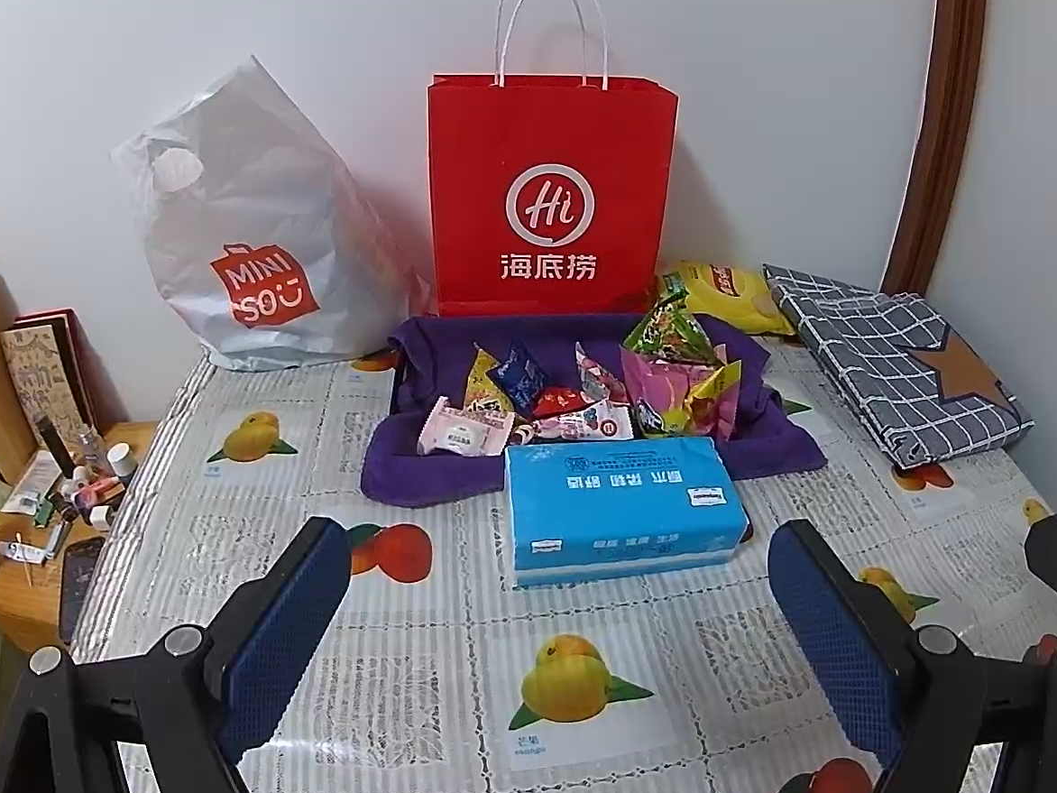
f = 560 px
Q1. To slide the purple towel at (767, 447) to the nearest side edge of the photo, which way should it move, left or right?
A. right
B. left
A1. A.

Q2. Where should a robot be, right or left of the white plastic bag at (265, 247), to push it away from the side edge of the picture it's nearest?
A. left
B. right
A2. A.

